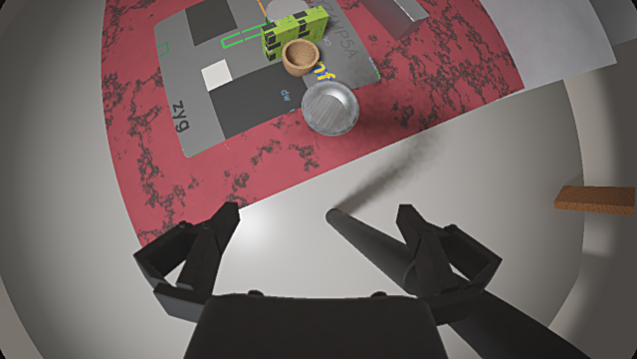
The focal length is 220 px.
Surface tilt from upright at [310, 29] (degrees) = 0°
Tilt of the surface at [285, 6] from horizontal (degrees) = 0°
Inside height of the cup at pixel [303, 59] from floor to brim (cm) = 4.6 centimetres
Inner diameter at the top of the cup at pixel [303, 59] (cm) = 5.0 centimetres
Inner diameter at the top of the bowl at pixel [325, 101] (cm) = 9.3 centimetres
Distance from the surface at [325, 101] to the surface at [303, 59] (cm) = 9.0 centimetres
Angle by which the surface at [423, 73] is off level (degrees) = 0°
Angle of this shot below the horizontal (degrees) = 80°
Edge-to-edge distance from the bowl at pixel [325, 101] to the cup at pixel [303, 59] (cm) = 2.3 centimetres
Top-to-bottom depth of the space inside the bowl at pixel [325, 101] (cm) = 2.3 centimetres
